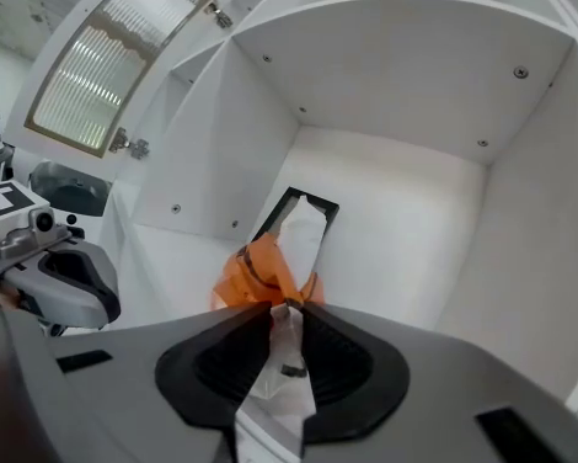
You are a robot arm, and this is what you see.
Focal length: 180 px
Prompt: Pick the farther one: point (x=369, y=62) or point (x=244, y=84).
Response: point (x=244, y=84)

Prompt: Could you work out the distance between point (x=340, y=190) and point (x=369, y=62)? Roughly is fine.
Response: about 21 centimetres

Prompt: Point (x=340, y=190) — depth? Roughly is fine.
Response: about 33 centimetres

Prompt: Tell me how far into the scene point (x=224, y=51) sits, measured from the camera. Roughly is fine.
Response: about 19 centimetres

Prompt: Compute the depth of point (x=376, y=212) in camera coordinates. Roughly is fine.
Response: about 29 centimetres

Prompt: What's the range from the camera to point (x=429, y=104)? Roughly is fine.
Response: about 17 centimetres

